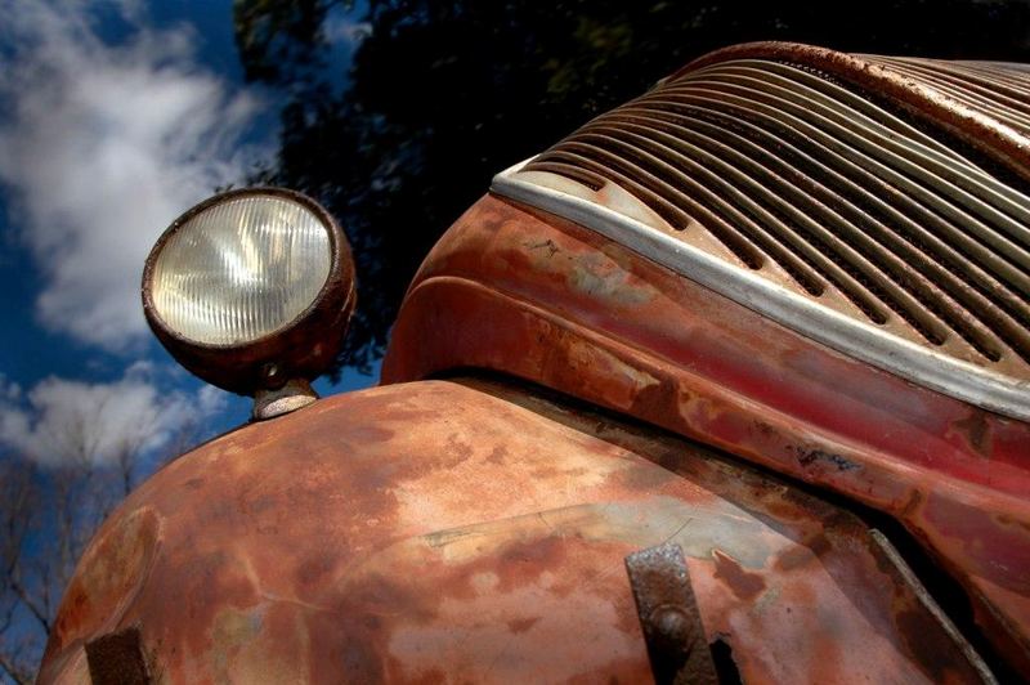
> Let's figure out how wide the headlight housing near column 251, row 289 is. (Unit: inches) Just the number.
8.3
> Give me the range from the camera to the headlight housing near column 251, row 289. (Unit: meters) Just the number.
1.376
